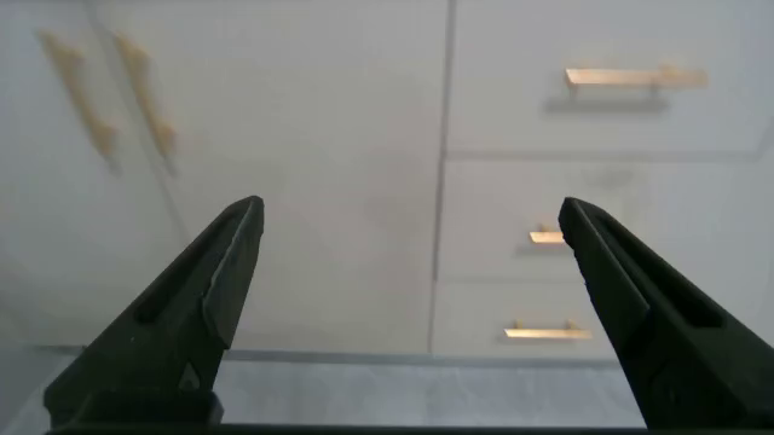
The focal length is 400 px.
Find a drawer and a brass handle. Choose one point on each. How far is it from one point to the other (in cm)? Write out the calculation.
Drawer: pixel (517, 112), depth ≈ 52.0 cm
Brass handle: pixel (136, 58), depth ≈ 47.5 cm
Difference in the image plane ≈ 47.9 cm
Depth difference = 52.0 - 47.5 = 4.5 cm
Total distance = √(difference in the image plane² + depth difference²) = √(47.9² + 4.5²) = 48.1 cm
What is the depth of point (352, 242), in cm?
67.0
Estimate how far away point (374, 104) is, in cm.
51.4
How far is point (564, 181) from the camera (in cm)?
59.4
